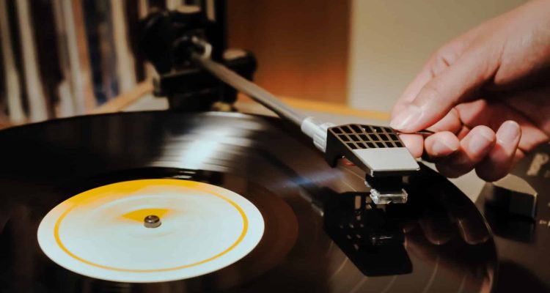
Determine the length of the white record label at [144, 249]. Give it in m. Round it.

0.10 m.

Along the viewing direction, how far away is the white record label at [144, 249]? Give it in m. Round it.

0.40 m.

